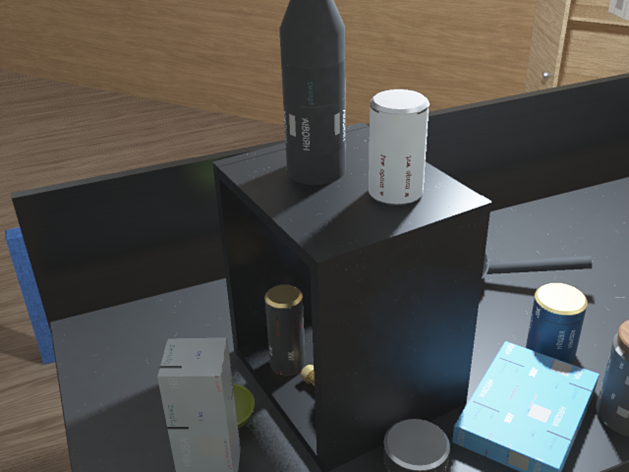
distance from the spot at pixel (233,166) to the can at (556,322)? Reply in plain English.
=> The vector from the spot at pixel (233,166) to the can at (556,322) has a length of 51.4 centimeters.
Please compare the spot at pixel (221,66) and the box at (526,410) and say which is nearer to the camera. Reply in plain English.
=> Of the spot at pixel (221,66) and the box at (526,410), the one in front from the camera's view is the box at (526,410).
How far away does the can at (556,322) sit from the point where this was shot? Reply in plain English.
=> Relative to the camera, the can at (556,322) sits at a depth of 103.4 centimeters.
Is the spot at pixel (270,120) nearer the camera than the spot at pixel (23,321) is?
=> No.
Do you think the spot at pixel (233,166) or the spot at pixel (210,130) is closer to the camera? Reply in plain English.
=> When the spot at pixel (233,166) and the spot at pixel (210,130) are compared by distance to the camera, the closer is the spot at pixel (233,166).
